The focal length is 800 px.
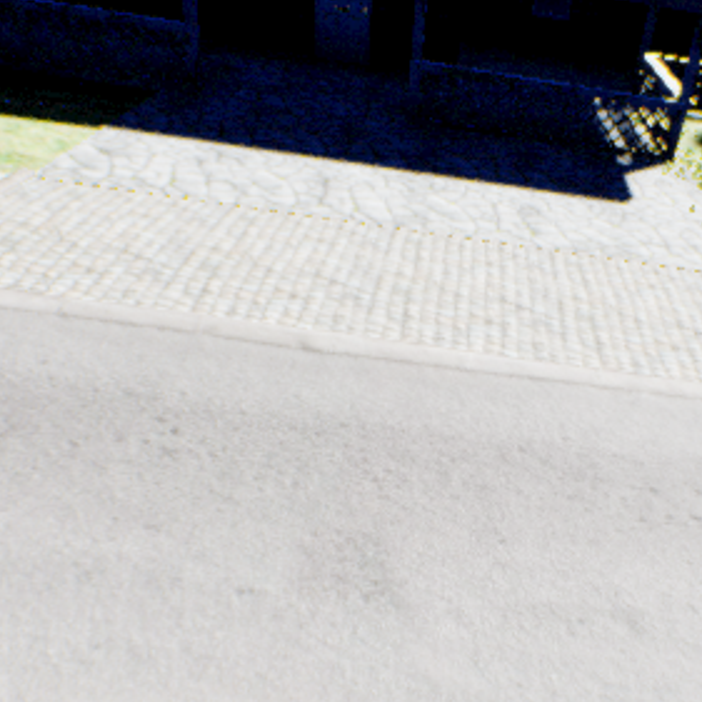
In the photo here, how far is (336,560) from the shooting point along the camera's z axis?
5574 mm

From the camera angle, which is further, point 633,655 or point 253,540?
point 253,540

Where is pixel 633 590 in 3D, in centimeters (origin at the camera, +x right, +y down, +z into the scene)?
(203, 172, 532)

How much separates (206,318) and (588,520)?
4.46 metres

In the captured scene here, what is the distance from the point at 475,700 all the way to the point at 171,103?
518 inches

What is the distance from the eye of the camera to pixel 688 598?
5255mm

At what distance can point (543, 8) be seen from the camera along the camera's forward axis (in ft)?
108

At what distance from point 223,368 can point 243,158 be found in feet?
20.5

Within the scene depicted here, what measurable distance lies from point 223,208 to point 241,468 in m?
5.61

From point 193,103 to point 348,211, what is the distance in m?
5.34

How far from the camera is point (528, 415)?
7.28 m

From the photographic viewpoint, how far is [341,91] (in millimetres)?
17613

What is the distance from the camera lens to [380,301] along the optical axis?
9079 millimetres

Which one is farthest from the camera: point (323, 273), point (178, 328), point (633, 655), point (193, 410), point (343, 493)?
point (323, 273)

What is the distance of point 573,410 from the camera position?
24.2ft

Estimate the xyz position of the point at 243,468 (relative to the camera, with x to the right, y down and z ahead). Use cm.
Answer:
(-80, 95, 646)

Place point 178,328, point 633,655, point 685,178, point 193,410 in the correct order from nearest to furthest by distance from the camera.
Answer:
1. point 633,655
2. point 193,410
3. point 178,328
4. point 685,178

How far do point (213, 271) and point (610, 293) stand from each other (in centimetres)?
468

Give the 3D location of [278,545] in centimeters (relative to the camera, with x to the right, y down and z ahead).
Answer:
(-49, 140, 570)

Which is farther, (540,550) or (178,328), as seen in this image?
(178,328)

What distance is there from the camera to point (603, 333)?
8.78 m

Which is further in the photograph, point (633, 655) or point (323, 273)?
point (323, 273)

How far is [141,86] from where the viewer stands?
16.3m
